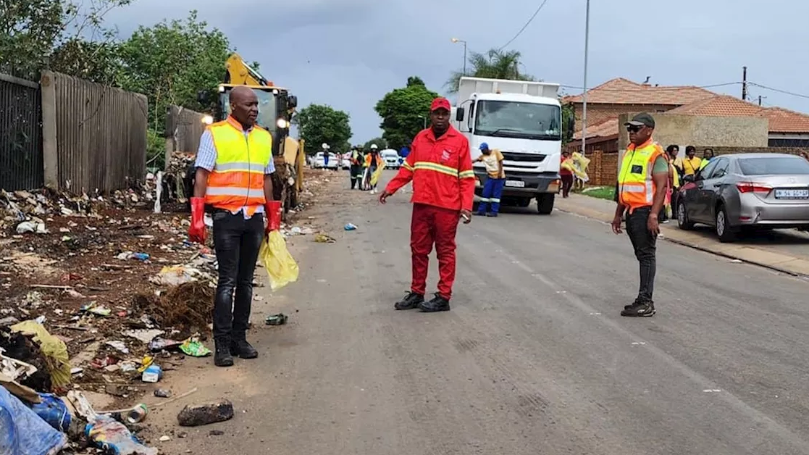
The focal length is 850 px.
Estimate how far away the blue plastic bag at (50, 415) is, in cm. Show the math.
Edges: (33, 404), (67, 431)
True size: about 22.0 cm
Size in pixels = sqrt((67 - 33)^2 + (431 - 404)^2) = 43 px
Depth = focal length * true size / size in pixels = 850 * 22.0 / 43 = 434.9 cm
